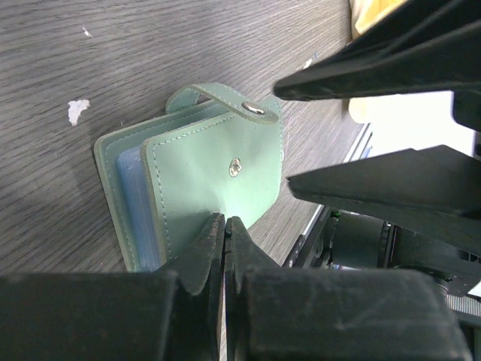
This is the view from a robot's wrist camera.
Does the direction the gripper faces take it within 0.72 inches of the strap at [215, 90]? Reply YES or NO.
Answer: NO
